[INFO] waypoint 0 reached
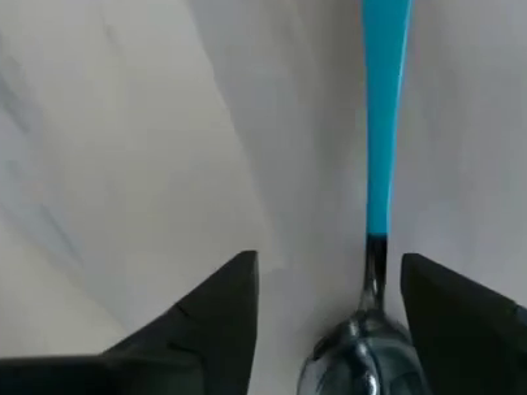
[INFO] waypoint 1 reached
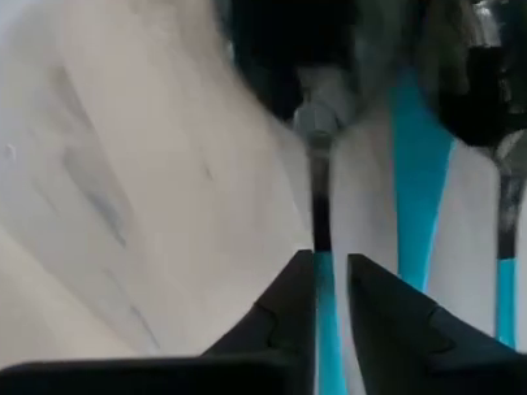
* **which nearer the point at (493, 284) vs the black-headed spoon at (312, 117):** the black-headed spoon at (312, 117)
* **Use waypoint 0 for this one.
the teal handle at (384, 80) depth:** 9 cm
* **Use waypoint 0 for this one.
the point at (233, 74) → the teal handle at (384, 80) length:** 3 cm
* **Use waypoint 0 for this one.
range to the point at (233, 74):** 10 cm
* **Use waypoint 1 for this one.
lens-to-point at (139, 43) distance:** 10 cm
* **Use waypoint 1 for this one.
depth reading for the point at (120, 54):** 11 cm
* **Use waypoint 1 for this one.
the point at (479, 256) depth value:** 11 cm
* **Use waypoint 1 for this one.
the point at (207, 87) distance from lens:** 11 cm
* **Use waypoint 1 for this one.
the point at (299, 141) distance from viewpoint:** 11 cm
